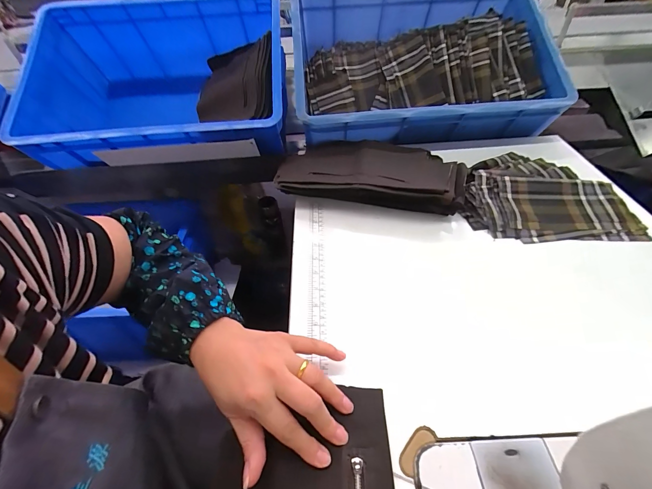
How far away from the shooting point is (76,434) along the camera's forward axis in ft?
0.720

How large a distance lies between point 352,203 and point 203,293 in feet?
0.930

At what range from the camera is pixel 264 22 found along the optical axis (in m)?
0.668

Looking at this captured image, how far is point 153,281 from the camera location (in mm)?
342

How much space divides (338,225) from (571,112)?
5.810 ft

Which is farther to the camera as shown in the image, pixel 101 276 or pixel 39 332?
pixel 101 276

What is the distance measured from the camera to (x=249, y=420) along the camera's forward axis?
0.264 metres

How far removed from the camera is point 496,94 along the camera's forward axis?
0.622m

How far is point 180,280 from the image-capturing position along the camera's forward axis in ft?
1.033

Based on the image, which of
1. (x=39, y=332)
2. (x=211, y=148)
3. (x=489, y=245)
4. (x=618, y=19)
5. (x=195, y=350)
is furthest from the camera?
(x=618, y=19)

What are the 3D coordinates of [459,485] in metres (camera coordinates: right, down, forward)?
(0.111, 0.200, 0.250)

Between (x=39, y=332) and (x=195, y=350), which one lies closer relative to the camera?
(x=39, y=332)

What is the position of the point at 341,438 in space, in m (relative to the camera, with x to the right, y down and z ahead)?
(0.014, 0.173, 0.269)

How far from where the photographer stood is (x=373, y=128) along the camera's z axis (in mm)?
606

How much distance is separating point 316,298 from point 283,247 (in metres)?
0.658

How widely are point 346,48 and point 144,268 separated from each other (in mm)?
647

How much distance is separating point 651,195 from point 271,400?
4.585 feet

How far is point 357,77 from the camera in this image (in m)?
0.681

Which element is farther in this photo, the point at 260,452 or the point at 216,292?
the point at 216,292

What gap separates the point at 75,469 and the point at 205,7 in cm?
75.8

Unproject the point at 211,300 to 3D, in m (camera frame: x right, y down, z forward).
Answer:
(-0.120, 0.059, 0.318)

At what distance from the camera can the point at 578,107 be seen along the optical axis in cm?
155.6

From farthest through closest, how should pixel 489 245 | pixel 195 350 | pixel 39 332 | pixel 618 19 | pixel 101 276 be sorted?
pixel 618 19 → pixel 489 245 → pixel 101 276 → pixel 195 350 → pixel 39 332
